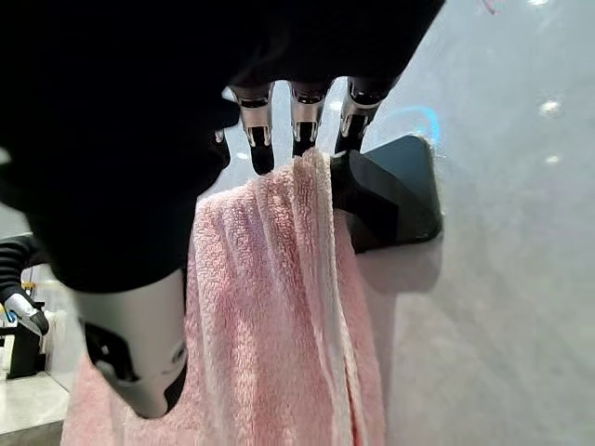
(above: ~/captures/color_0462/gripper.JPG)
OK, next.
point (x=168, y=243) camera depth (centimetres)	6.5
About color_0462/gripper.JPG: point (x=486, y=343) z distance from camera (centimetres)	17.1
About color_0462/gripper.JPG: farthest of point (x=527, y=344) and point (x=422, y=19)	point (x=527, y=344)
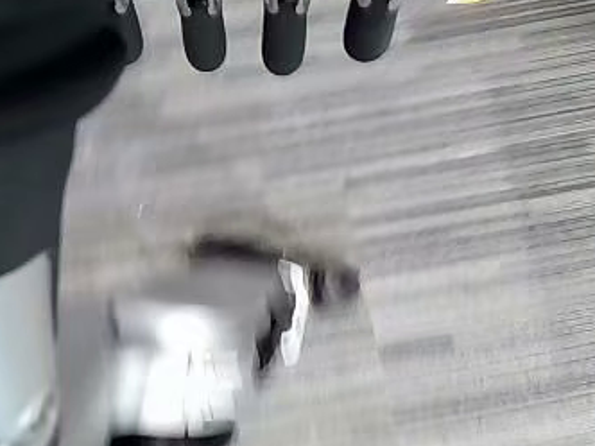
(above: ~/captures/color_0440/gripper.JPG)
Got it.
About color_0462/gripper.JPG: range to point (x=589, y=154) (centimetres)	15.7
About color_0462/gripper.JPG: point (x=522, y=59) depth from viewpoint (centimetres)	18.7
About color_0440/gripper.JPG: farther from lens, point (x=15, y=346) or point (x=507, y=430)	point (x=507, y=430)
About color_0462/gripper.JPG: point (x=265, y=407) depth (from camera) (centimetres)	17.7
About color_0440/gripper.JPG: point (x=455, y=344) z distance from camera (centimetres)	68.6
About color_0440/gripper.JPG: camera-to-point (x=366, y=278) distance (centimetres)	67.8
